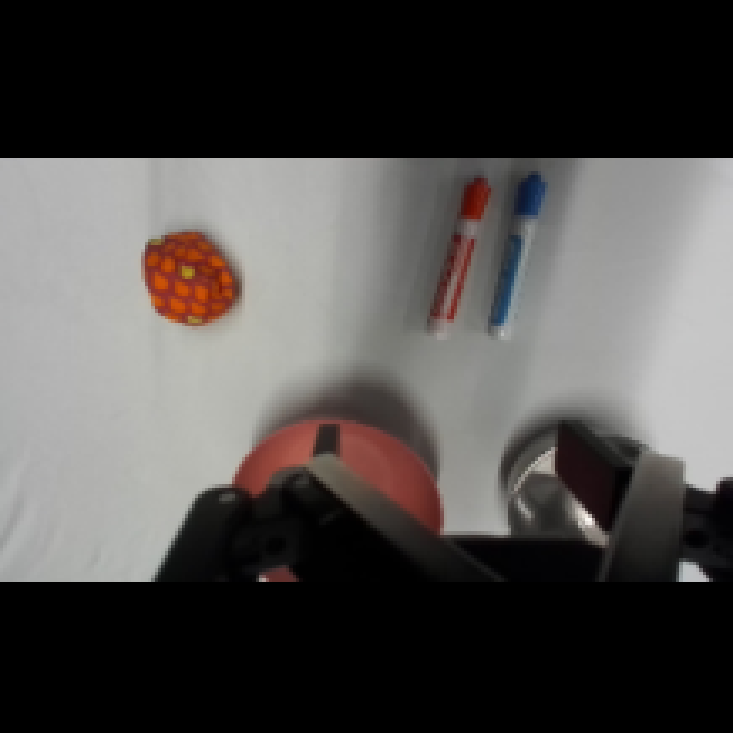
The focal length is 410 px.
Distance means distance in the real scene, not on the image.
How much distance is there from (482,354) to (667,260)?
0.516 feet

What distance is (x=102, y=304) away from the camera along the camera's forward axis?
353 millimetres

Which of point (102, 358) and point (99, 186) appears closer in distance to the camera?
point (99, 186)

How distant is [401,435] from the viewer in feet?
1.206

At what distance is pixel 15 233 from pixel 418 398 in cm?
36.6

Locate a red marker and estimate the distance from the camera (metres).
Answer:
(458, 253), 0.313 metres

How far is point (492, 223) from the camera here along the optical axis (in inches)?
12.57

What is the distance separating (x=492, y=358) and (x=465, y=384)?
0.106ft

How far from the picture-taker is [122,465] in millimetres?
392

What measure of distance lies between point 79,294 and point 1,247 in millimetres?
71

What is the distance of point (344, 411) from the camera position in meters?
0.365

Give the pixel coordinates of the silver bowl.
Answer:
(532,482)

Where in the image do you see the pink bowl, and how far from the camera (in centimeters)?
(381, 455), 36.6 centimeters

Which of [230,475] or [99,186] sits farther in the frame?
[230,475]

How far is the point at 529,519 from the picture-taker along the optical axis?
37.2 cm

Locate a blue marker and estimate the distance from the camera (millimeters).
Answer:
[516, 253], 313 millimeters

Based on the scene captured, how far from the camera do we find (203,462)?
0.386 metres

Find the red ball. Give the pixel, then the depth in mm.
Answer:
(189,277), 292 mm

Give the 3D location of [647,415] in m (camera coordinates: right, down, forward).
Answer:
(0.243, 0.042, 0.350)

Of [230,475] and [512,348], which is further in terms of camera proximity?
[230,475]

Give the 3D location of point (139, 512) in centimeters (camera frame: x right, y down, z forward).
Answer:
(-22.7, 14.7, 40.4)

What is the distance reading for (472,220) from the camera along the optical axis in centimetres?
30.8
